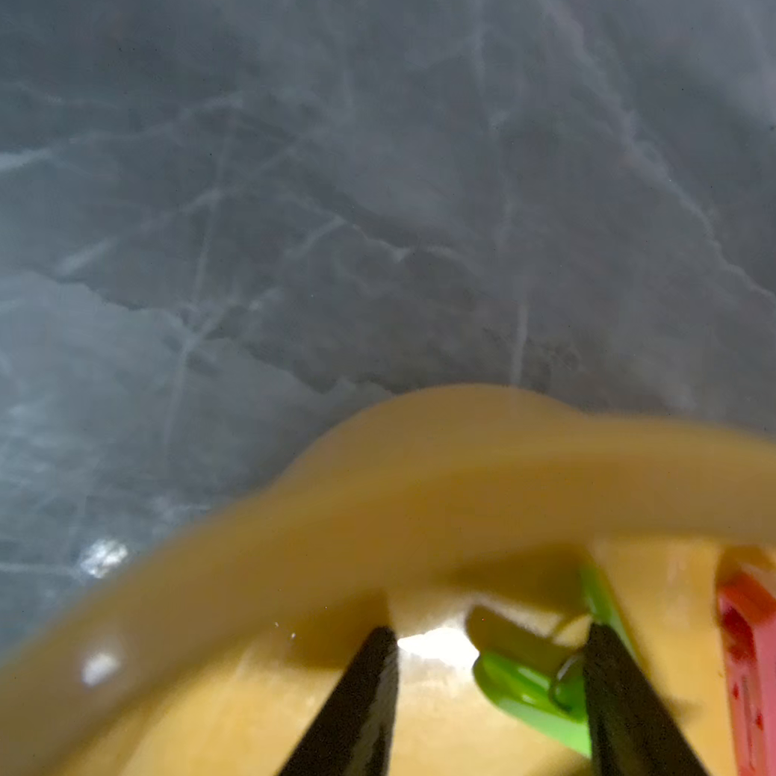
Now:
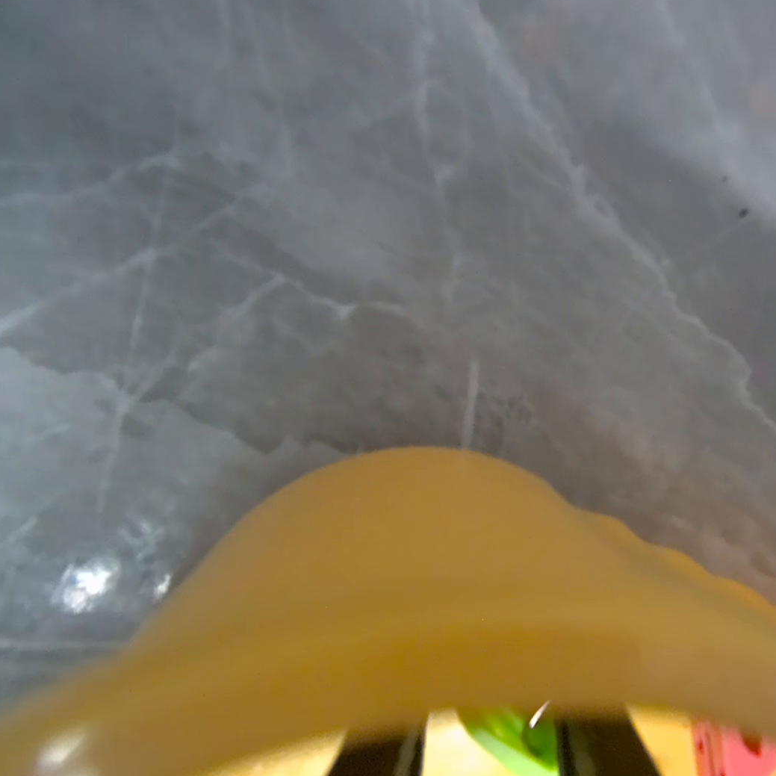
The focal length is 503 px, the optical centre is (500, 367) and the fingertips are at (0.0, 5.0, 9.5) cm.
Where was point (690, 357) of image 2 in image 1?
[734, 307]
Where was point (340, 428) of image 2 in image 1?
[394, 370]
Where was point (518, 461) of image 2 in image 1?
[564, 399]
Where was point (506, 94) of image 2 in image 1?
[561, 39]
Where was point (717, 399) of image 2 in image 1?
[759, 350]
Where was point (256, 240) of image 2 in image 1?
[317, 182]
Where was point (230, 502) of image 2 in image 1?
[288, 440]
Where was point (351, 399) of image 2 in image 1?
[404, 342]
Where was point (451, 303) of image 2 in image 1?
[503, 248]
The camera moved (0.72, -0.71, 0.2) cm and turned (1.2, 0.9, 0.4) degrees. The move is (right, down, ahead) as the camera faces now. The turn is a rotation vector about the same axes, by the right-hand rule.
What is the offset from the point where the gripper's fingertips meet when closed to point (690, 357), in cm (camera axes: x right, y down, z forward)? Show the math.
In image 1: (734, 307)
Lens distortion: small, but non-square pixels can throw off triangulation
Depth by eye ≈ 9.5 cm
Right of the camera = (x − centre x) × depth / focal length = (690 − 500) × 9.5 / 503 = 3.6 cm
Down from the camera = (y − centre y) × depth / focal length = (357 − 367) × 9.5 / 503 = -0.2 cm
From the fingertips = (right, down, depth) − fingertips = (3.6, -0.2, 9.5) − (0.0, 5.0, 9.5) = (3.6, -5.2, 0.0) cm
Would the fingertips close on that exact spot? no
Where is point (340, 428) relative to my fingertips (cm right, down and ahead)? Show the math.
In image 1: (394, 370)
Lens distortion: small, but non-square pixels can throw off triangulation
Depth by eye ≈ 8.5 cm
Right of the camera = (x − centre x) × depth / focal length = (340 − 500) × 8.5 / 503 = -2.7 cm
Down from the camera = (y − centre y) × depth / focal length = (428 − 367) × 8.5 / 503 = 1.0 cm
From the fingertips = (right, down, depth) − fingertips = (-2.7, 1.0, 8.5) − (0.0, 5.0, 9.5) = (-2.7, -4.0, -1.0) cm
Would the fingertips close on that exact spot? no
